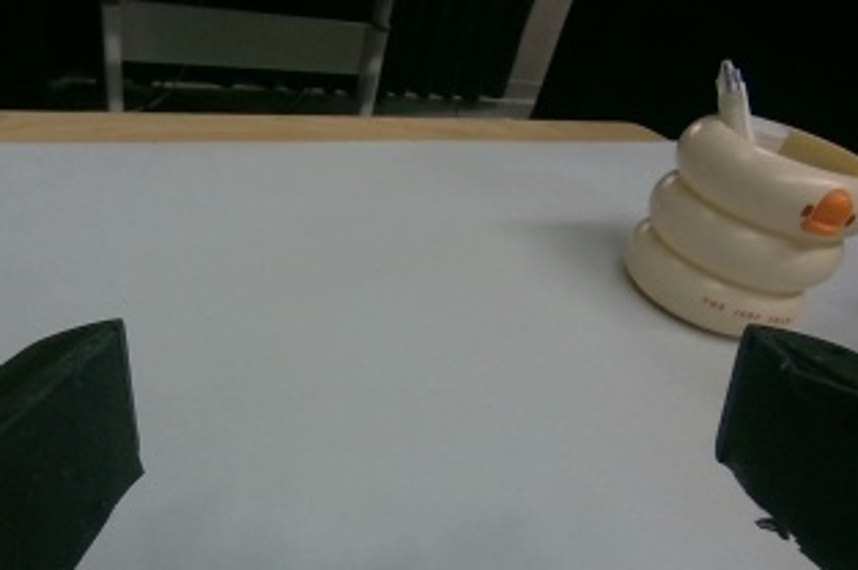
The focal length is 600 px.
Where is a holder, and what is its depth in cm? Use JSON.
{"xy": [749, 239], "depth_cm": 29.8}
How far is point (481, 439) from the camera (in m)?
0.233
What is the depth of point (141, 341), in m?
0.237
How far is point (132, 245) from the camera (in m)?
0.285
